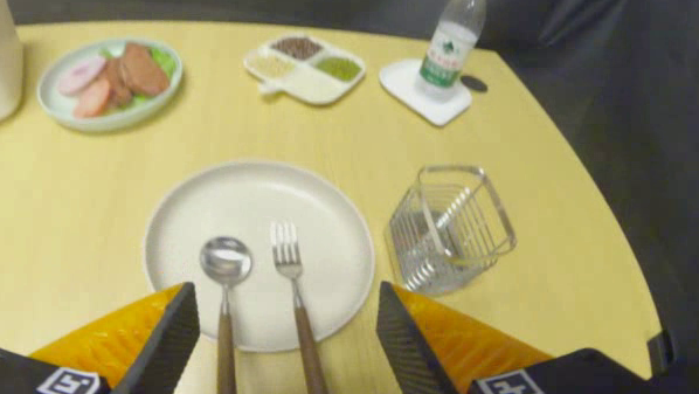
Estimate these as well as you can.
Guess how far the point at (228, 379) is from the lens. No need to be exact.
22 centimetres.

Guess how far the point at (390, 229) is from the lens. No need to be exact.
40 centimetres.

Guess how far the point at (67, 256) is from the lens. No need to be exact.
29 centimetres.

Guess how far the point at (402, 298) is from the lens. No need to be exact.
14 centimetres.

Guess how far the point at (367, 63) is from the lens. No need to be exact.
63 centimetres.

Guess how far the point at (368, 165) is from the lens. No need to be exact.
47 centimetres.

